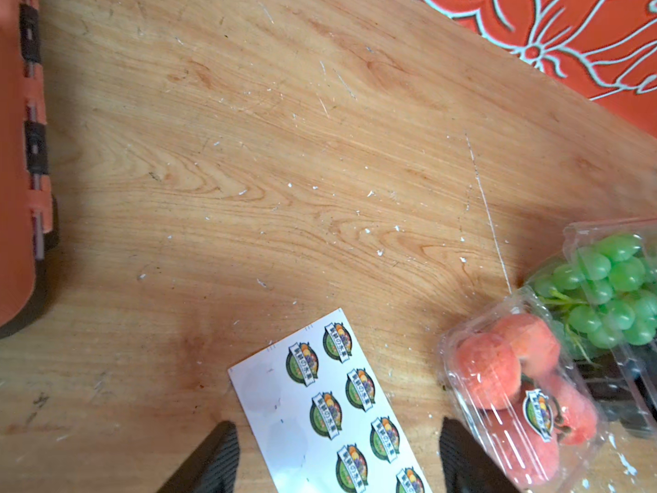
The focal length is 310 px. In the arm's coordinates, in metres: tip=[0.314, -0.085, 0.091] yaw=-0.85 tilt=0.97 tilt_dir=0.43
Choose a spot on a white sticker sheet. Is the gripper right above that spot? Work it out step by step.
White sticker sheet: pixel (295, 453)
Where the gripper would land: (279, 429)
Offset right in the image ≈ 0.009 m
Offset up in the image ≈ -0.011 m
Image right, in the arm's axes = (cos(yaw), sin(yaw)) = (cos(-0.85), sin(-0.85)) = (0.660, -0.751)
Image up, in the arm's axes = (-sin(yaw), cos(yaw)) = (0.751, 0.660)
Move = offset right * image right + offset up * image up = 0.009 * (0.660, -0.751) + (-0.011) * (0.751, 0.660) = (-0.002, -0.014) m
Target = tip + move = (0.314, -0.085) + (-0.002, -0.014) = (0.312, -0.099) m
Length of the move = sqrt((-0.002)^2 + (-0.014)^2) = 0.014 m
Lined up (within 0.02 m)? 0.014 < 0.02, so yes
